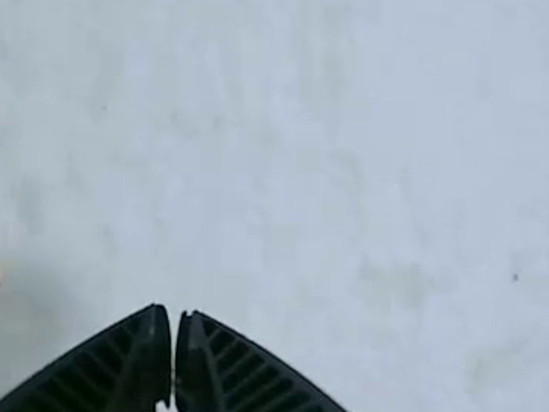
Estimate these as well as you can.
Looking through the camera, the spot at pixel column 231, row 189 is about 18.7 centimeters away.
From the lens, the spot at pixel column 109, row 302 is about 16.1 centimeters away.
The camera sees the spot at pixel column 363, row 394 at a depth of 19.7 centimeters.
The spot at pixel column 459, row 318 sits 21.8 centimeters from the camera.
